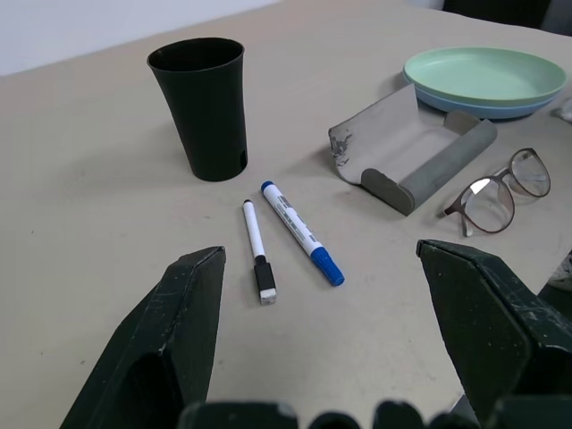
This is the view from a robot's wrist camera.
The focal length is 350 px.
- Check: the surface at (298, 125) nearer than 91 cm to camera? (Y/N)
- Y
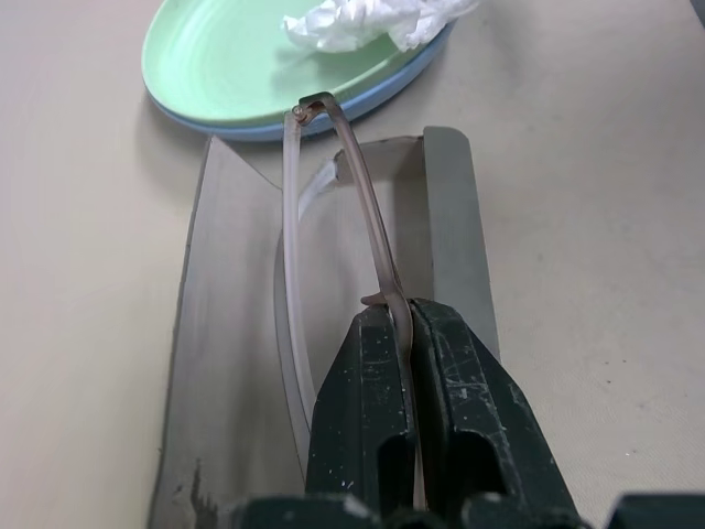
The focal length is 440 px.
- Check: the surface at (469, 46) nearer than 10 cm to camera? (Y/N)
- N
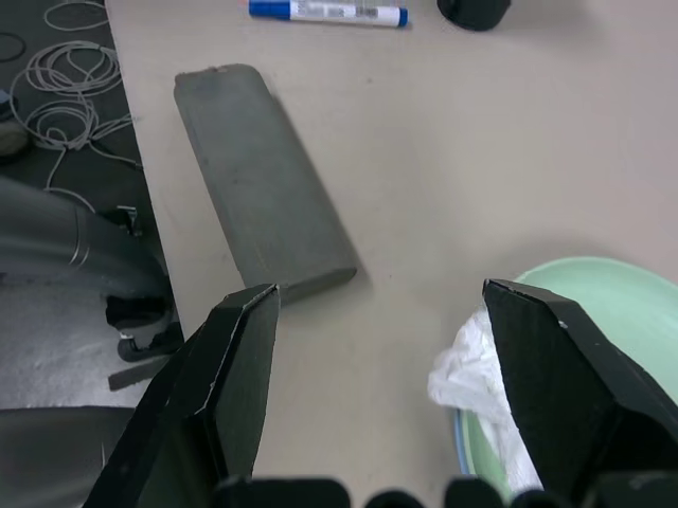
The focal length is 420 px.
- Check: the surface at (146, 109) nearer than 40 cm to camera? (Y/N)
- Y
